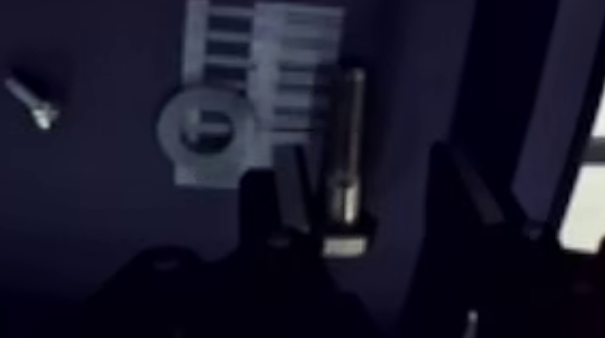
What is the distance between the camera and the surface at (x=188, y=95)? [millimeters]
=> ~192 mm
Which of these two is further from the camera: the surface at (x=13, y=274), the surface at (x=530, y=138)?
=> the surface at (x=13, y=274)
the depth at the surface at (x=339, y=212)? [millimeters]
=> ~199 mm
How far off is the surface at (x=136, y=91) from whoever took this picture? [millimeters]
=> ~191 mm
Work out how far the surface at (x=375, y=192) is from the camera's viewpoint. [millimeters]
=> ~212 mm
